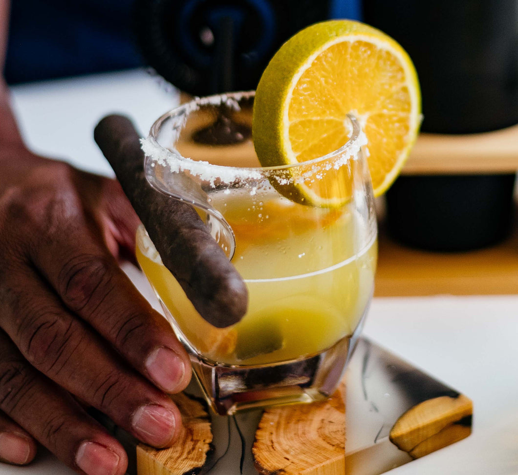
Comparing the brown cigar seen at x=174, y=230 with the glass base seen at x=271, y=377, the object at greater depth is the glass base.
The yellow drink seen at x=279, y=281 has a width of 7.4 centimeters.
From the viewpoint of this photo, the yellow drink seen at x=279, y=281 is 34.5 centimeters away.
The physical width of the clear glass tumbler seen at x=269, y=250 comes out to 8.2 centimeters.
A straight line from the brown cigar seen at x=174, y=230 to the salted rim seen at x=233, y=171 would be 3.0 centimeters long.
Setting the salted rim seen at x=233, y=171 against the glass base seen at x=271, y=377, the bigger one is the salted rim.
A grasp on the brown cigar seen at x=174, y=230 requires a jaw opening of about 1.6 centimeters.
